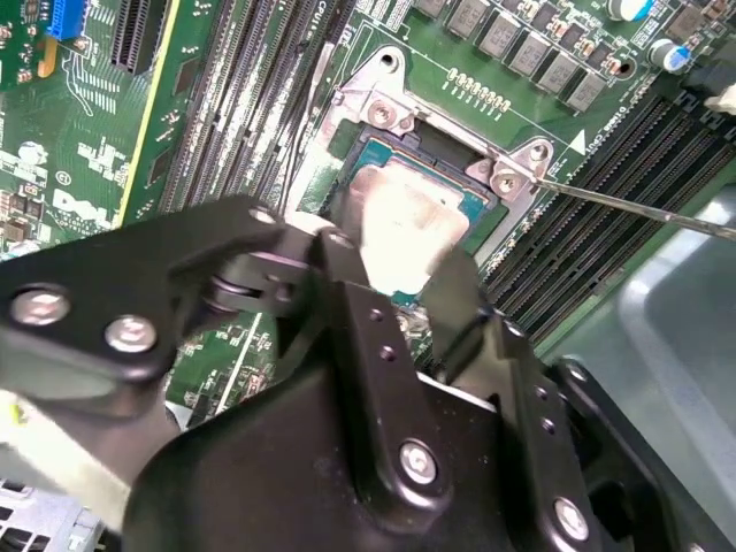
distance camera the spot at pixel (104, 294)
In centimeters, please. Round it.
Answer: 7 centimeters, roughly.
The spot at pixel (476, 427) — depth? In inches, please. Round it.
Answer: About 3 inches from the camera.
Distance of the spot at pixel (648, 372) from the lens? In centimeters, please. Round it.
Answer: Roughly 15 centimeters from the viewpoint.
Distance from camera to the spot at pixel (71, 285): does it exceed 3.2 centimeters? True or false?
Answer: True
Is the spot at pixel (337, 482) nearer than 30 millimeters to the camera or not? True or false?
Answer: False
